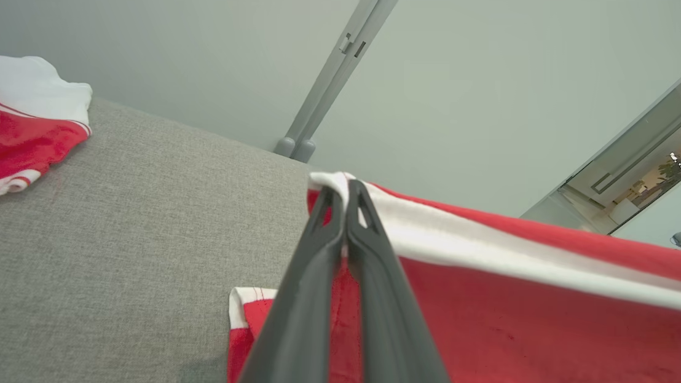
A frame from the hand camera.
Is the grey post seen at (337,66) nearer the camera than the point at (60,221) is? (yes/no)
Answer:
no
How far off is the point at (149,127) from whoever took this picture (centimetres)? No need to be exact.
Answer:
It's about 29 centimetres away.
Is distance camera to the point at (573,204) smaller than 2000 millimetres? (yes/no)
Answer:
no
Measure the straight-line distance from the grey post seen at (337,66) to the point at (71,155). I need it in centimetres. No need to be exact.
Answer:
roughly 48 centimetres
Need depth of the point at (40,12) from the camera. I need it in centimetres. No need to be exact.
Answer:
Maybe 40 centimetres.
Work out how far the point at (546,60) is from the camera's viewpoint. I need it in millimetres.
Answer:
701 millimetres, roughly.
